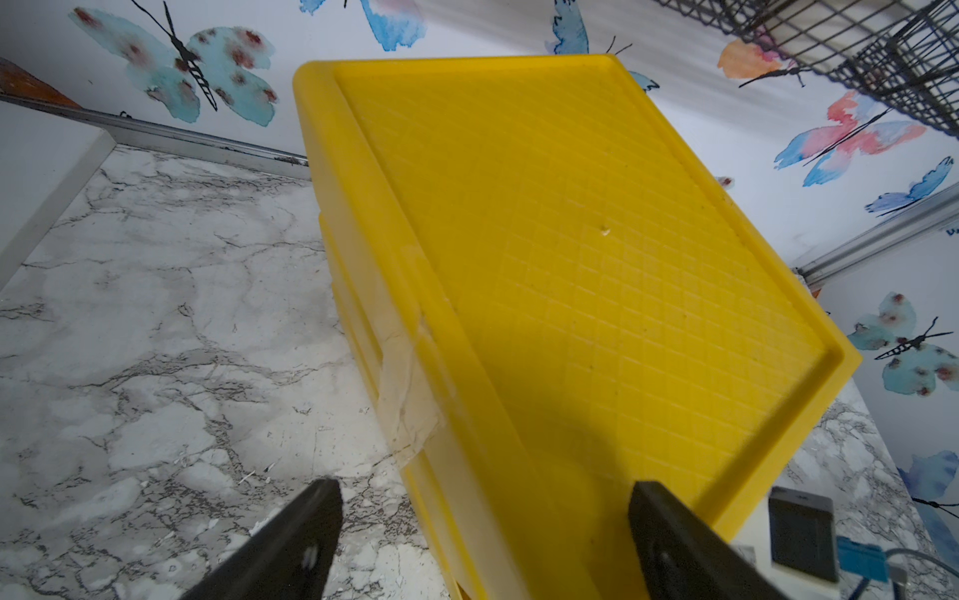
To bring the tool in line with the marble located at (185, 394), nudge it left.
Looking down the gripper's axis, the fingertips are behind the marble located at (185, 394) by 140 millimeters.
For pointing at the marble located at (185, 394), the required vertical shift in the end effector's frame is down.
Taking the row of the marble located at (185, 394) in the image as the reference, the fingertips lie below it.
